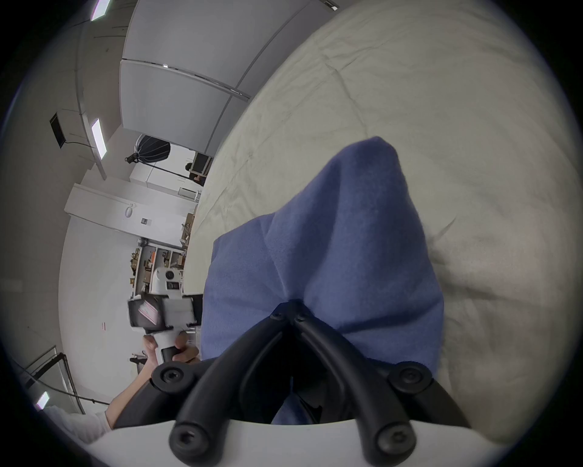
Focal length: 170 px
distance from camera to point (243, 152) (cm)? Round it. Roughly 36 centimetres
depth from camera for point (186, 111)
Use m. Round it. Roughly 1.18 metres
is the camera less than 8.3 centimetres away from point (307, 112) No
